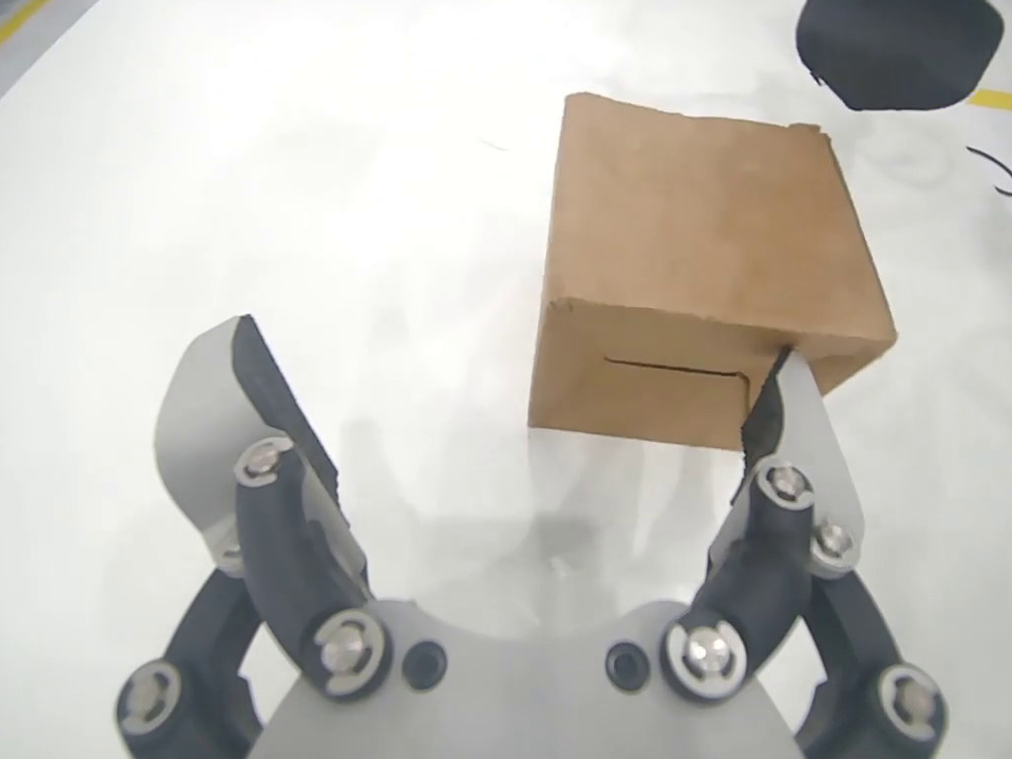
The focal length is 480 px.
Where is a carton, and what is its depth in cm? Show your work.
Pixel: (711, 246)
Edge pixels: (547, 258), (887, 300)
Apparent span = sqrt((887 - 547)^2 + (300 - 258)^2) = 343 px
Real span ≈ 8.0 cm
Distance from the camera = focal length * real span / apparent span = 480 * 8.0 / 343 = 11.2 cm
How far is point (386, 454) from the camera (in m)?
0.163
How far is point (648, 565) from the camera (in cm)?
14.9
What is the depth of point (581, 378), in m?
0.137
